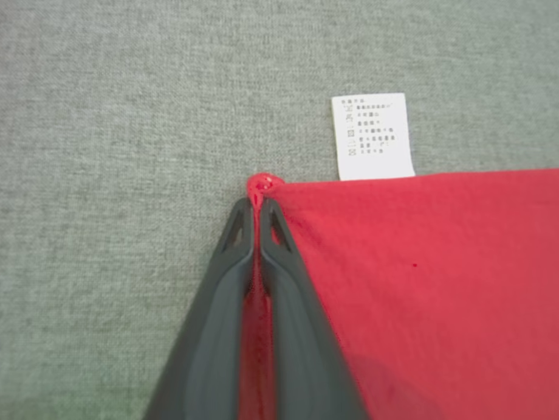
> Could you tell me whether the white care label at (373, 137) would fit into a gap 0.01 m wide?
no
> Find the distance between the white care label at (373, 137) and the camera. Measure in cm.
approximately 10.0 cm
